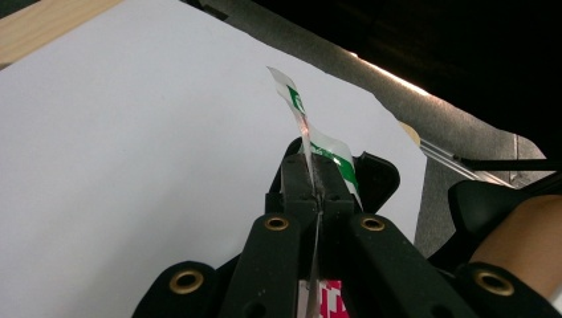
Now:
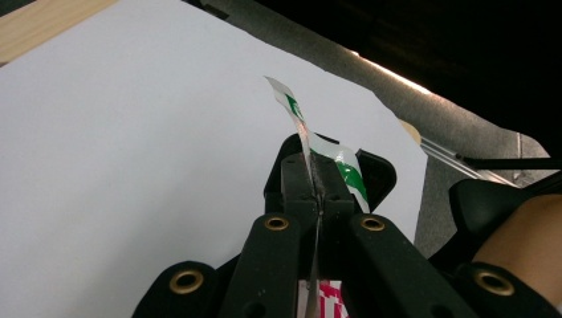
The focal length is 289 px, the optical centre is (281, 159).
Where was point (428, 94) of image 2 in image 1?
[426, 96]
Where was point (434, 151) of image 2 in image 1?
[432, 153]
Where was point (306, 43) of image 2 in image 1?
[305, 44]
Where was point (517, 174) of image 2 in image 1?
[514, 175]
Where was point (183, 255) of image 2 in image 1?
[183, 255]
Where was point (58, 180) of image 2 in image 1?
[63, 181]
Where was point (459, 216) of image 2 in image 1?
[458, 217]
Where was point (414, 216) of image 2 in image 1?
[414, 217]
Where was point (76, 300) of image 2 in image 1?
[81, 299]
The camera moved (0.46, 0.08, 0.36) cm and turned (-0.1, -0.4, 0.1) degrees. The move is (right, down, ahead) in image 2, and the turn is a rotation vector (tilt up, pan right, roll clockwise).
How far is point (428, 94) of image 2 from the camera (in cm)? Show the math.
In image 1: (426, 96)
Lens distortion: small
Corrected for the turn = (426, 96) rotated by (0.1, 0.4, -0.1) degrees = (428, 95)
Disparity in y = 95 - 94 = 1 px, too small to triangulate
Estimated depth ≈ 154.1 cm
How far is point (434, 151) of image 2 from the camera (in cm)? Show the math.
In image 1: (432, 153)
Lens distortion: small
Corrected for the turn = (432, 153) rotated by (0.1, 0.4, -0.1) degrees = (435, 152)
Disparity in x = 435 - 434 = 1 px, too small to triangulate
Estimated depth ≈ 133.5 cm
